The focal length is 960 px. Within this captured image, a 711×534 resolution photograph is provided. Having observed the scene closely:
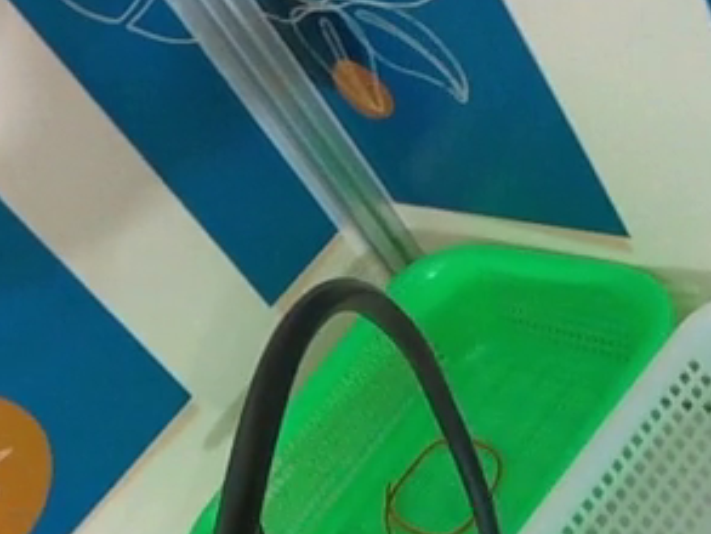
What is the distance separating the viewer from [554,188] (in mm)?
705

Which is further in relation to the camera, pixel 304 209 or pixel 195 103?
pixel 304 209

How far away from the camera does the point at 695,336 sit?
0.64m

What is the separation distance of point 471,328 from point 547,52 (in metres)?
0.32

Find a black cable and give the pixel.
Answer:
(258, 459)

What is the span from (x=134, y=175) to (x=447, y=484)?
0.35m

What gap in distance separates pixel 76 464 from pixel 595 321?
43.2cm

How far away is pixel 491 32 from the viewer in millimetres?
614

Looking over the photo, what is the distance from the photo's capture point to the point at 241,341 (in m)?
0.85

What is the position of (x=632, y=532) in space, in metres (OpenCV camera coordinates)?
(0.168, 0.164, 0.612)

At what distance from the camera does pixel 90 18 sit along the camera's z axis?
72.2 centimetres

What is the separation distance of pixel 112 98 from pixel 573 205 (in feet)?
1.17

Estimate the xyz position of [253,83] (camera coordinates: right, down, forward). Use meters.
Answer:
(-0.086, -0.152, 0.799)

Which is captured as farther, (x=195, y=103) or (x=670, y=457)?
(x=195, y=103)

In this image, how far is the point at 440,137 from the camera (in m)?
0.75

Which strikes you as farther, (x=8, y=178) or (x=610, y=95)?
(x=8, y=178)

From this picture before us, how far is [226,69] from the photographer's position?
794 millimetres

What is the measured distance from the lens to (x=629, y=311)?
71.7cm
